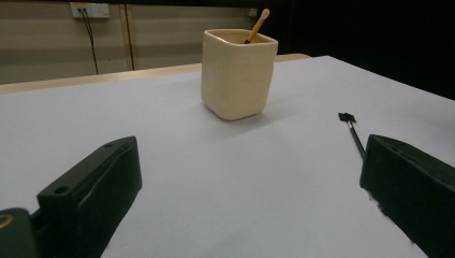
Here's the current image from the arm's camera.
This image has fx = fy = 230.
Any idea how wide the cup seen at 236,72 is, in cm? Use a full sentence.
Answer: The physical width of the cup seen at 236,72 comes out to 9.8cm.
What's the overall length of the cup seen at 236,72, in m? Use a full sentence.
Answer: Measured end to end, the cup seen at 236,72 is approximately 0.140m.
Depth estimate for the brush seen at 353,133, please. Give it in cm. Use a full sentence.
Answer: The brush seen at 353,133 sits 34.1cm from the camera.
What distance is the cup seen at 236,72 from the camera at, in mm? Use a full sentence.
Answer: The cup seen at 236,72 lies at roughly 288mm from the camera.
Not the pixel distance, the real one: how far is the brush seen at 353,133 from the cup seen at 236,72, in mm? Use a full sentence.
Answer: The Euclidean distance from the brush seen at 353,133 to the cup seen at 236,72 measures 197mm.
